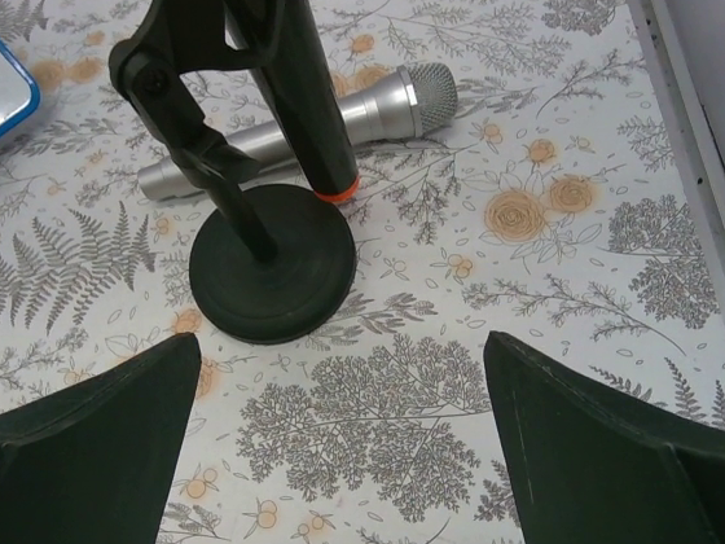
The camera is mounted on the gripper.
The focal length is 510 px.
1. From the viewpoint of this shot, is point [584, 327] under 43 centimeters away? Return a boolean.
true
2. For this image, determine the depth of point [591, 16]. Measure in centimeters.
40.7 centimeters
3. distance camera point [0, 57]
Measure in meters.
0.391 meters
